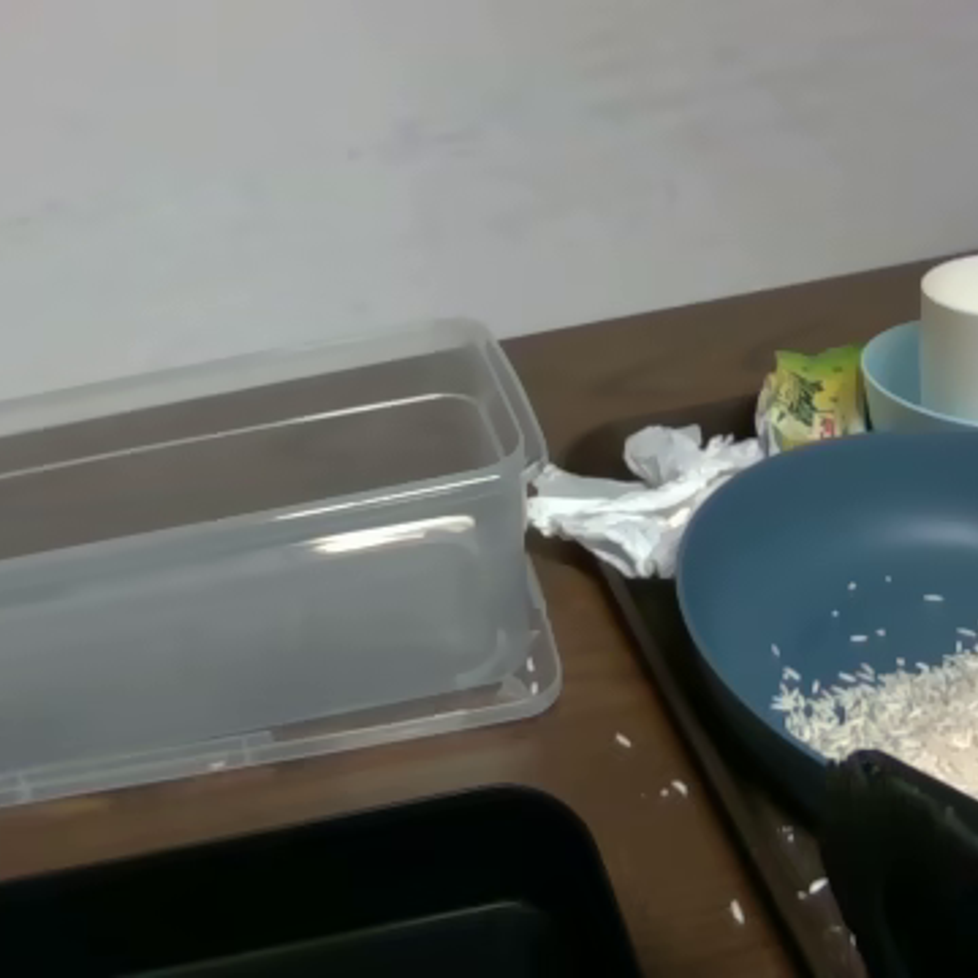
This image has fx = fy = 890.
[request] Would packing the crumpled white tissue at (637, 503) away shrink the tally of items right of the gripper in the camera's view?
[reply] yes
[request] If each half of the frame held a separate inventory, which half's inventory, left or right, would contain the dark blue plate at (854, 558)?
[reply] right
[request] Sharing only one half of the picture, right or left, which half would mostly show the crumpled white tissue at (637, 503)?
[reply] right
